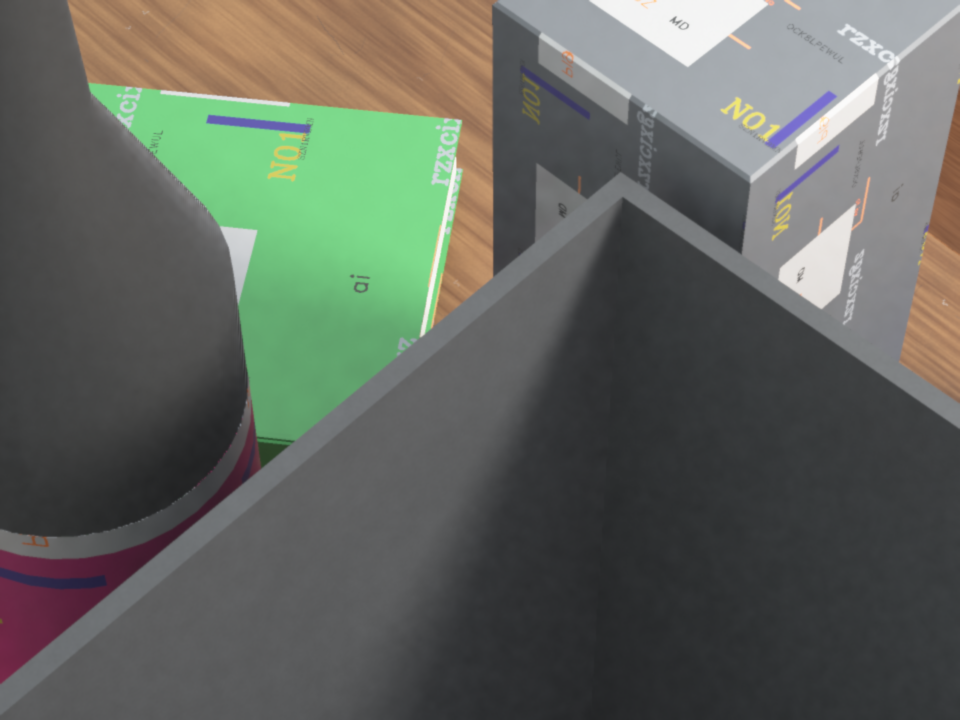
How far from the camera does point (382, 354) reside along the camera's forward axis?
695 mm

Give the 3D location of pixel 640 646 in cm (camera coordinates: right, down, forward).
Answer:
(3.9, 7.0, 58.9)

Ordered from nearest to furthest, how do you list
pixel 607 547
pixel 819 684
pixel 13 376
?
pixel 13 376
pixel 819 684
pixel 607 547

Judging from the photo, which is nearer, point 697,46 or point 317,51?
point 697,46

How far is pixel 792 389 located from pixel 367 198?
0.283 meters

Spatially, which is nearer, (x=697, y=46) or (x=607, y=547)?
(x=697, y=46)

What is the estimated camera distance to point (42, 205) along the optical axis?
455 millimetres

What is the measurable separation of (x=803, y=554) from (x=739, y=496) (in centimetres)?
1.8

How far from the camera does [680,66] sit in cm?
48.3

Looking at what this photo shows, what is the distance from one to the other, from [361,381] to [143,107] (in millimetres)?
128

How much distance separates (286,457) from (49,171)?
0.072 metres

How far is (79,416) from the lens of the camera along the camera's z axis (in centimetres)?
47.8

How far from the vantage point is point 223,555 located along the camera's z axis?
43.1 cm

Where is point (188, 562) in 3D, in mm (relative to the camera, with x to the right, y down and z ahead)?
(-51, 35, 422)

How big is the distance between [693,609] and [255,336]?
0.194 m

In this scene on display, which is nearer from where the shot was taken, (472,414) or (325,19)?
(472,414)

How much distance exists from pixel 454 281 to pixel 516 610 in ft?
0.675

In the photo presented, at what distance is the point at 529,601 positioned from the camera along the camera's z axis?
0.556m

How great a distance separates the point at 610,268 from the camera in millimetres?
486

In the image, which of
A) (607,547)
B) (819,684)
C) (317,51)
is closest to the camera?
(819,684)

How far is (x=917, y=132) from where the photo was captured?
20.24 inches

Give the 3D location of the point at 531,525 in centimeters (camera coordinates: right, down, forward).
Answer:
(1.1, 3.6, 53.1)

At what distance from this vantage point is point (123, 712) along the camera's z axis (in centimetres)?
43.6
